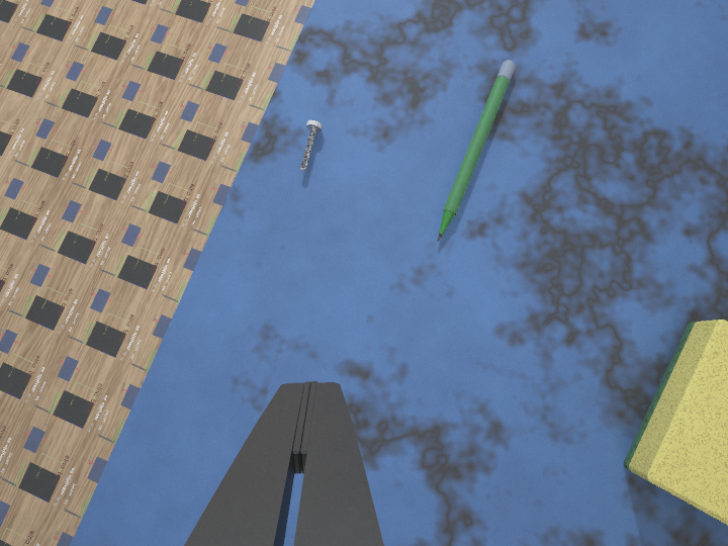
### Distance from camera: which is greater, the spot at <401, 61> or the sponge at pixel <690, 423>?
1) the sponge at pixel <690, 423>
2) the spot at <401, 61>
2)

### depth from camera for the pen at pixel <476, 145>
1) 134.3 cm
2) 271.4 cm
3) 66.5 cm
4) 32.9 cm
4)

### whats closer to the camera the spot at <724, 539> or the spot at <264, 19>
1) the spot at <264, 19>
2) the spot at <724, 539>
2)

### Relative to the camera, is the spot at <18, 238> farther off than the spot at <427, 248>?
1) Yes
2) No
1)

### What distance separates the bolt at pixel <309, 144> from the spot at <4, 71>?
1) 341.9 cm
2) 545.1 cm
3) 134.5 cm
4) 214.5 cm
3)

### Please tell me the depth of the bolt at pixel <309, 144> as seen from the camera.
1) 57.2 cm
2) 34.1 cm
2)

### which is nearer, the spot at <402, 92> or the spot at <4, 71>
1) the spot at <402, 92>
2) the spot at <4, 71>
1)

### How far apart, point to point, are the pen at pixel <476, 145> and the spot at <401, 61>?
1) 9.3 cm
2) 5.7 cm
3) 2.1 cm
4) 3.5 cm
1)

